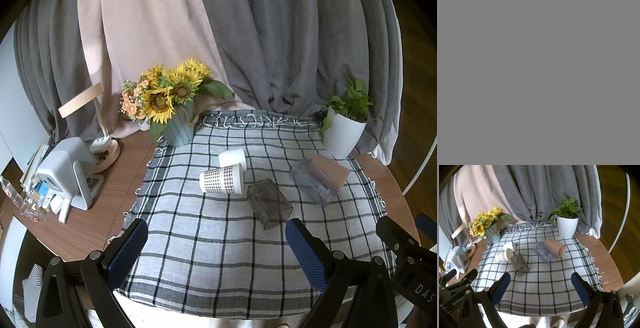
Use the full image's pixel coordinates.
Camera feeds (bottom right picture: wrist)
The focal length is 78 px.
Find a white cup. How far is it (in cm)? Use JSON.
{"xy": [509, 245], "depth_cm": 41.3}
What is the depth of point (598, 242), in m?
0.447
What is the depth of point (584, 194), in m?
0.314
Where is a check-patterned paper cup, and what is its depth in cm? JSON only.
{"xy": [503, 255], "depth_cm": 36.3}
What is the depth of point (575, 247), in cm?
43.1
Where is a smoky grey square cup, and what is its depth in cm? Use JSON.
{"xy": [520, 264], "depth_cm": 33.2}
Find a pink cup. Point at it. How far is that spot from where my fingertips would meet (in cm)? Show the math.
Where the fingertips would meet: pixel (541, 272), depth ≈ 12.9 cm
Pink cup: pixel (555, 246), depth ≈ 36.7 cm
Ahead = object depth - fingertip depth = 36.7 - 12.9 = 23.8 cm
Right of the fingertips ≈ 7.1 cm
Down from the fingertips ≈ -5.6 cm
Total distance = sqrt(ahead^2 + right^2 + down^2) = sqrt(23.8^2 + 7.1^2 + (-5.6)^2) = 25.5 cm
